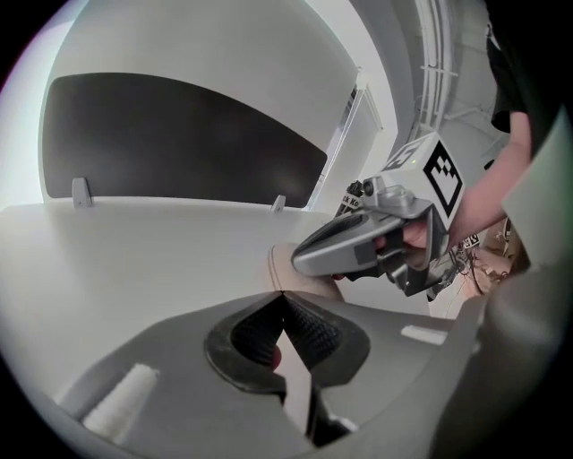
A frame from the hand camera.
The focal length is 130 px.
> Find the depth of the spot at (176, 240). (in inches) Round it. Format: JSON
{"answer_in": 7}
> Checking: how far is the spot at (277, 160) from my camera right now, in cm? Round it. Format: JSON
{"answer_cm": 36}
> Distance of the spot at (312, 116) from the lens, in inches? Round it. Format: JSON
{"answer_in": 21}
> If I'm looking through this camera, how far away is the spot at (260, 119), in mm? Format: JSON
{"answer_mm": 265}
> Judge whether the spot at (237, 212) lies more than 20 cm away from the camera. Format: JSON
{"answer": true}
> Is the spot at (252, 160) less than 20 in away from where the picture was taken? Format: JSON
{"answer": true}
